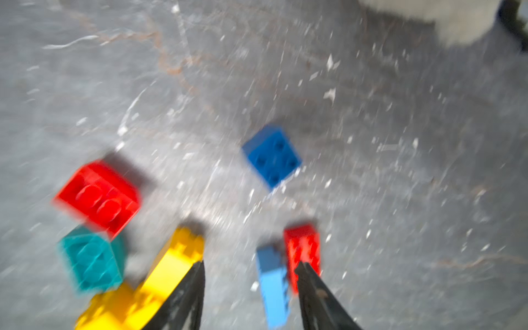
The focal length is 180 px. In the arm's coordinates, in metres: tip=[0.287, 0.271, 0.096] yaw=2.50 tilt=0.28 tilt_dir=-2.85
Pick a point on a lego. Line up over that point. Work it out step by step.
Lego: at (96, 197)
Spot straight below the gripper: (240, 198)
Gap right in the image ≈ -0.109 m
Gap up in the image ≈ 0.016 m
Image right, in the arm's axes = (cos(yaw), sin(yaw)) = (cos(2.50), sin(2.50)) = (-0.801, 0.598)
Image up, in the arm's axes = (-sin(yaw), cos(yaw)) = (-0.598, -0.801)
Move = gap right * image right + gap up * image up = -0.109 * (-0.801, 0.598) + 0.016 * (-0.598, -0.801) = (0.078, -0.078) m
Target = tip + move = (0.287, 0.271) + (0.078, -0.078) = (0.365, 0.193) m
Length of the move = sqrt(0.078^2 + (-0.078)^2) = 0.110 m
Lined up already (within 0.02 m)? 0.110 >= 0.02, so no
